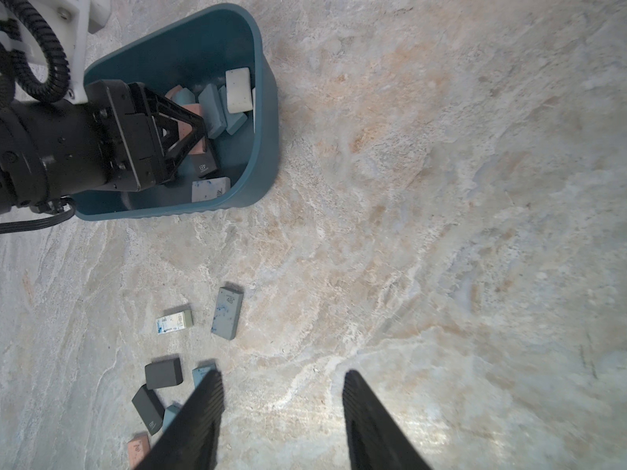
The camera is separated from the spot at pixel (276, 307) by 10 inches.
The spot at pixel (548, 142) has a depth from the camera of 8 inches.
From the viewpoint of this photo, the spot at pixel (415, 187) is 9 inches away.
